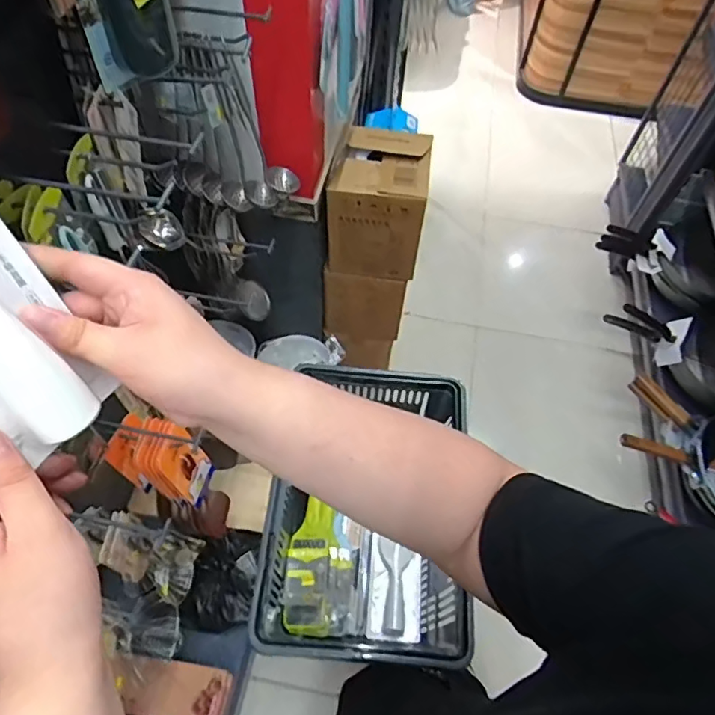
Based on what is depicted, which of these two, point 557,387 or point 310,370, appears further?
point 557,387

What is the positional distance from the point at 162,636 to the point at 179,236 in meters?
0.764

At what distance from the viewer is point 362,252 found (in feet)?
4.244

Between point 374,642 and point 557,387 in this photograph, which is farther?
point 557,387

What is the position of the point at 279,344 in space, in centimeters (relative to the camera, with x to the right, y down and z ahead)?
(-22.0, -3.7, 149.8)

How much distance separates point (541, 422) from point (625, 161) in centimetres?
131.3

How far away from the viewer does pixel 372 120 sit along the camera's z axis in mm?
1638

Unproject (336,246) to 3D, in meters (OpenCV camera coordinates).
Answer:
(-0.051, -0.268, 1.283)

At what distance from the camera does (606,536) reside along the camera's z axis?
0.321m

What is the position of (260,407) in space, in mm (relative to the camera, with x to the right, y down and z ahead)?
(-60, 31, 327)

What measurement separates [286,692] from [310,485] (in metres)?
1.235

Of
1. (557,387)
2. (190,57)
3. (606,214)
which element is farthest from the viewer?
(606,214)

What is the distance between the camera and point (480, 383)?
6.140 feet

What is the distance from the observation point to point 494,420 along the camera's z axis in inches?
74.64

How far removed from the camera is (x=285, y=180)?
1.024 m

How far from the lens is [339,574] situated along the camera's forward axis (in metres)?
0.941

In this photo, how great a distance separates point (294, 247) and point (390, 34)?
0.780 m

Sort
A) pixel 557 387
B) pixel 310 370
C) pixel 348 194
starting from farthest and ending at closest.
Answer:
pixel 557 387 > pixel 348 194 > pixel 310 370

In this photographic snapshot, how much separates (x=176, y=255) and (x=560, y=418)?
1307 millimetres

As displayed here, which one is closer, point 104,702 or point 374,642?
point 104,702

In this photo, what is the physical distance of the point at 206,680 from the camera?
1.148 m

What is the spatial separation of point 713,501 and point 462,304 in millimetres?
1062

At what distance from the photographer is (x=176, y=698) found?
112.5 centimetres
